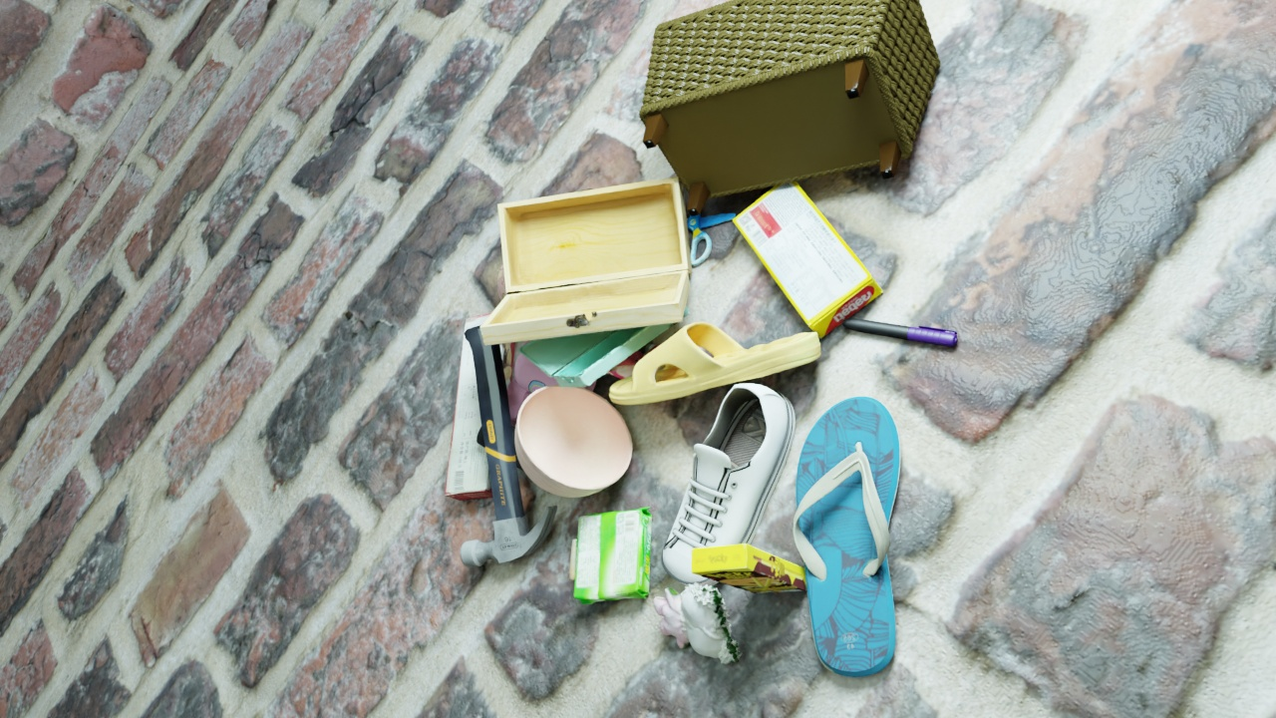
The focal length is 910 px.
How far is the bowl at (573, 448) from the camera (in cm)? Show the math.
Edge pixels: (514, 442), (632, 442)
Actual size parallel to the image plane ~ 14.8 cm
Size in the image = 632 - 514 = 118 px
Distance from the camera = focal length * actual size / size in the image = 910 * 14.8 / 118 = 114.1 cm
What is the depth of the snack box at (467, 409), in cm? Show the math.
Edge pixels: (468, 320), (472, 499)
Actual size parallel to the image plane ~ 25.7 cm
Size in the image = sqrt((472 - 468)**2 + (499 - 320)**2) = 179 px
Distance from the camera = focal length * actual size / size in the image = 910 * 25.7 / 179 = 130.7 cm
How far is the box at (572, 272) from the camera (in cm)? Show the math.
Edge pixels: (480, 324), (687, 299)
Actual size parallel to the image plane ~ 26.8 cm
Size in the image = sqrt((687 - 480)**2 + (324 - 299)**2) = 209 px
Distance from the camera = focal length * actual size / size in the image = 910 * 26.8 / 209 = 116.7 cm
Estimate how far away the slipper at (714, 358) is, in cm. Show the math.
Edge pixels: (609, 390), (820, 338)
Actual size parallel to the image plane ~ 25.8 cm
Size in the image = sqrt((820 - 609)**2 + (390 - 338)**2) = 217 px
Distance from the camera = focal length * actual size / size in the image = 910 * 25.8 / 217 = 108.2 cm
